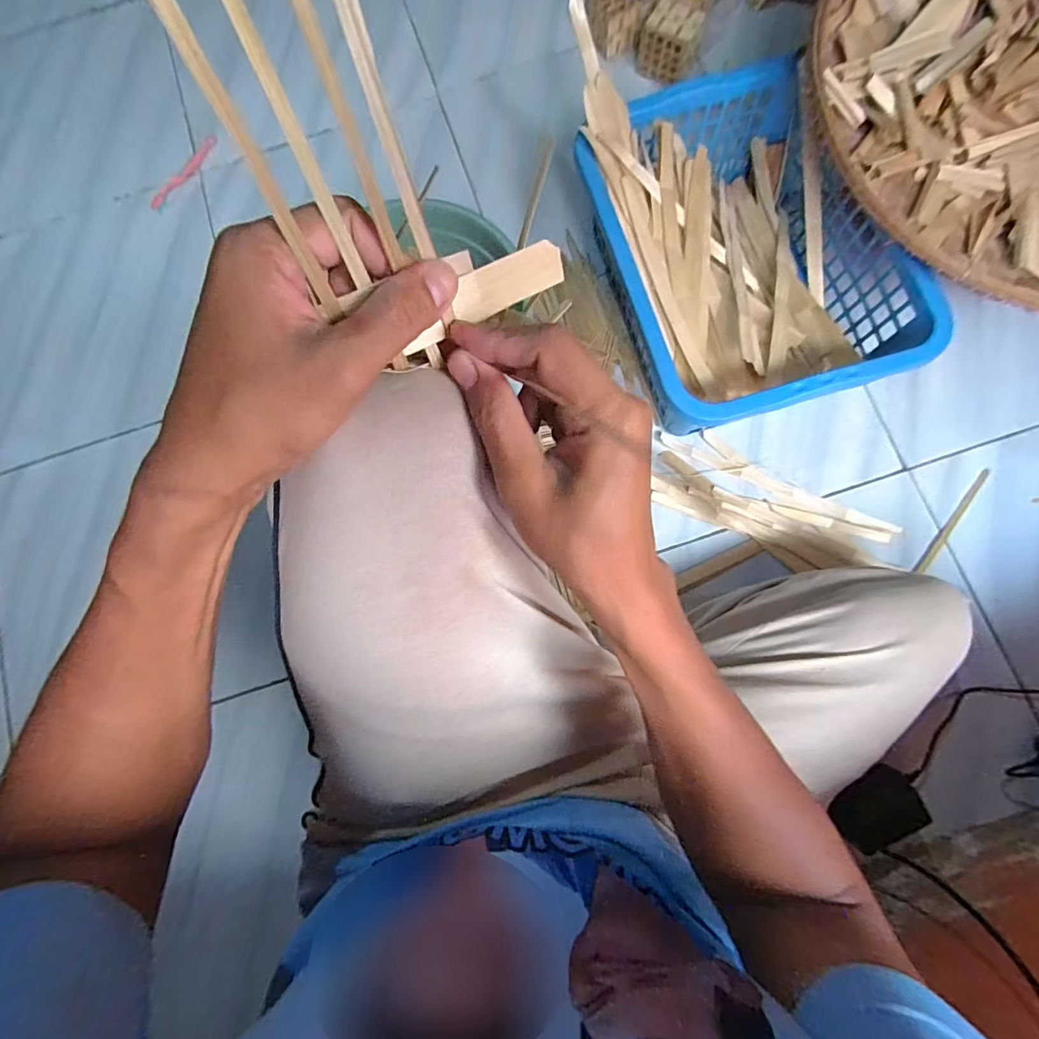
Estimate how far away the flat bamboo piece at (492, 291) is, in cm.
22.8
